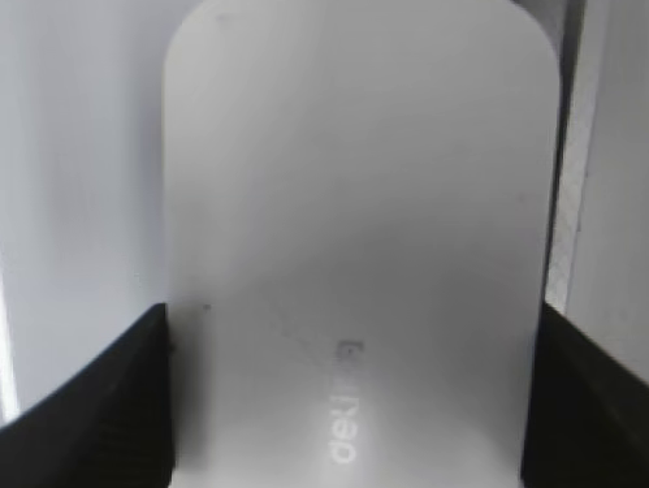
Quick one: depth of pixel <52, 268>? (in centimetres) 15.1 centimetres.
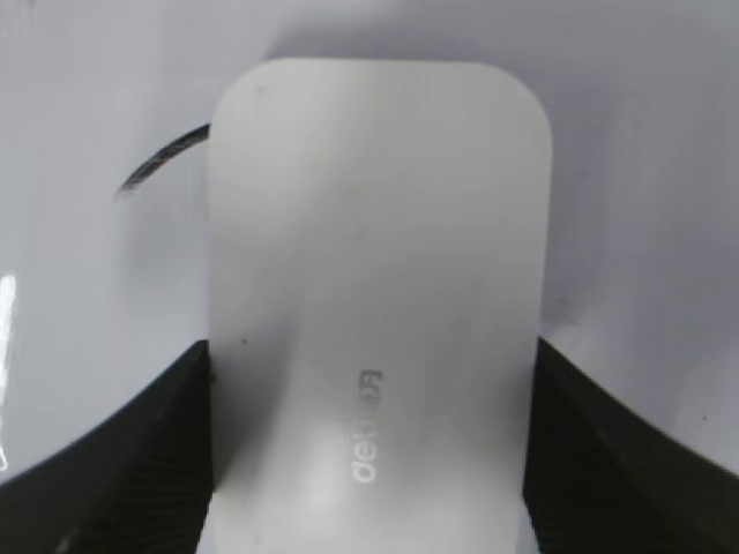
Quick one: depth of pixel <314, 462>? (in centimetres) 11.2 centimetres.
